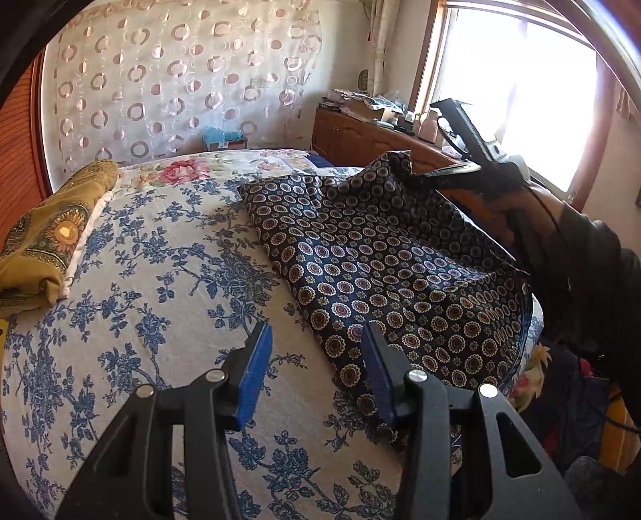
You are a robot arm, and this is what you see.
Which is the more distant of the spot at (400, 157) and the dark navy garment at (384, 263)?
spot at (400, 157)

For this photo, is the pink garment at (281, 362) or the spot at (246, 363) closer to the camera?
not in view

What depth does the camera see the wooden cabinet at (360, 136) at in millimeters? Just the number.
1648

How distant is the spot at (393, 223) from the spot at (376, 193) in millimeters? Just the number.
50

